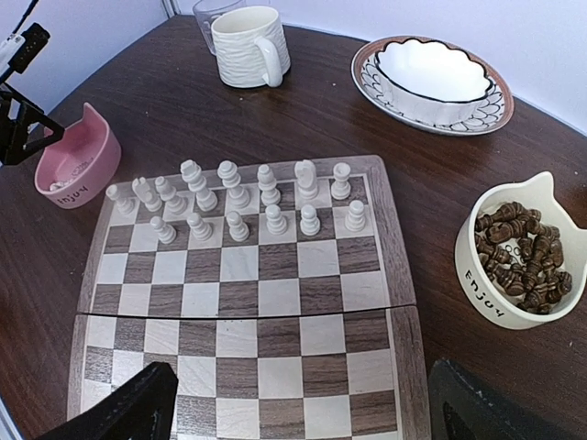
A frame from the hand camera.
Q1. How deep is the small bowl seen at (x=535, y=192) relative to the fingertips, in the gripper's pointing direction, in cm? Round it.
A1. About 16 cm

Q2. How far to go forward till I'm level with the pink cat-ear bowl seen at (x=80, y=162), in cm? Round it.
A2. About 28 cm

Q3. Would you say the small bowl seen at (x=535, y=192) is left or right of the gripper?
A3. Right

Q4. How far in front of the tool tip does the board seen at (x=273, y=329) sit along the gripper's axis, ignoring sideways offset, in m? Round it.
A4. About 0.10 m

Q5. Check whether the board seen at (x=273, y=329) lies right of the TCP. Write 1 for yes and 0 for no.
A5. 0

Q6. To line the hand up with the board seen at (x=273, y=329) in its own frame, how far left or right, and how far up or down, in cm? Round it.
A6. 2 cm to the left and 7 cm down

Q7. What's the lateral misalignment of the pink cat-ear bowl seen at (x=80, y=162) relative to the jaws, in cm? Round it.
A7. 30 cm to the left

